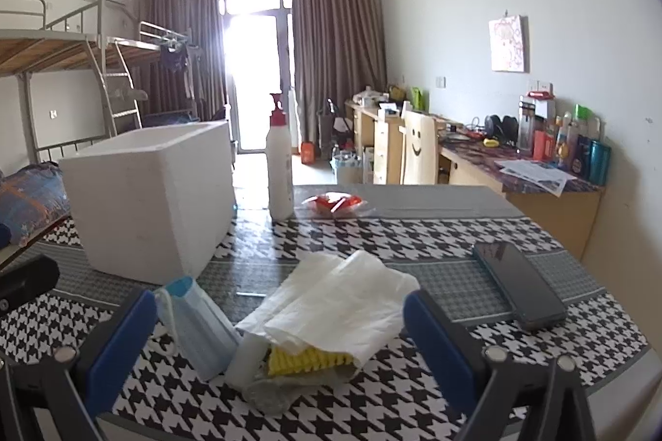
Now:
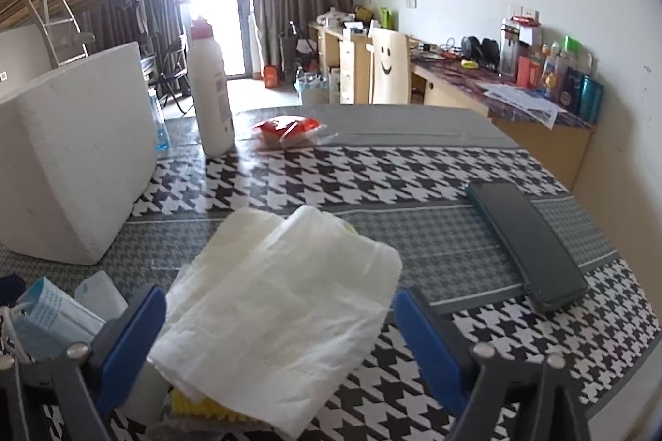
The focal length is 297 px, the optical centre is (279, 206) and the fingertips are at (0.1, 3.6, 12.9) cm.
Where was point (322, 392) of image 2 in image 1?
[376, 342]
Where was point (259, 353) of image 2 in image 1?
[338, 324]
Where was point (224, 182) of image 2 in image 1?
[288, 239]
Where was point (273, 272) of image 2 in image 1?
[344, 283]
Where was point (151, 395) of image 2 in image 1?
[248, 364]
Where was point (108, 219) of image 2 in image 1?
[201, 255]
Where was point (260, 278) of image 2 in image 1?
[337, 286]
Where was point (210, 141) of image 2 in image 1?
[277, 208]
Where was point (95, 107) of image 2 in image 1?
[200, 169]
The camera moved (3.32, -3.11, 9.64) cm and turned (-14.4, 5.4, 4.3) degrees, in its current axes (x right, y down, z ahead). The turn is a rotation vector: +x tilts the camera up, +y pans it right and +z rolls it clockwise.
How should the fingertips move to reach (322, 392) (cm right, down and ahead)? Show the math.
Same point in image 1: (376, 342)
Lens distortion: noticeable, but triangulation still works here
Without the rotation = (376, 342) rotated by (14.4, -5.4, -4.3) degrees = (346, 252)
Shift in y = 252 - 392 = -140 px
Pixels from centre = 252 - 206 = 46 px
Depth = (focal length * move down - pixels from centre * move ahead) / shift = (297 * (-3.11) - 46 * 9.64) / (-140) = (-923.67 - 443.44) / (-140) = -1367.11 / (-140) = 9.8 cm
Right of the camera ≈ 1.7 cm
Down from the camera ≈ 7.2 cm
From the fingertips = (right, down, depth) - fingertips = (1.7, 7.2, 9.8) - (0.1, 3.6, 12.9) = (1.6, 3.6, -3.1) cm
If I closed now, would that point be between the fingertips? no
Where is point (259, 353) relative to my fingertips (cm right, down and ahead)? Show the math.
Same point in image 1: (338, 324)
Lens distortion: noticeable, but triangulation still works here
Without the rotation = (338, 324) rotated by (14.4, -5.4, -4.3) degrees = (312, 240)
Shift in y = 240 - 353 = -113 px
Pixels from centre = 240 - 206 = 34 px
Depth = (focal length * move down - pixels from centre * move ahead) / shift = (297 * (-3.11) - 34 * 9.64) / (-113) = (-923.67 - 327.76) / (-113) = -1251.43 / (-113) = 11.1 cm
Right of the camera ≈ -0.8 cm
Down from the camera ≈ 6.0 cm
From the fingertips = (right, down, depth) - fingertips = (-0.8, 6.0, 11.1) - (0.1, 3.6, 12.9) = (-0.9, 2.4, -1.8) cm
If I closed now, would that point be between the fingertips? no
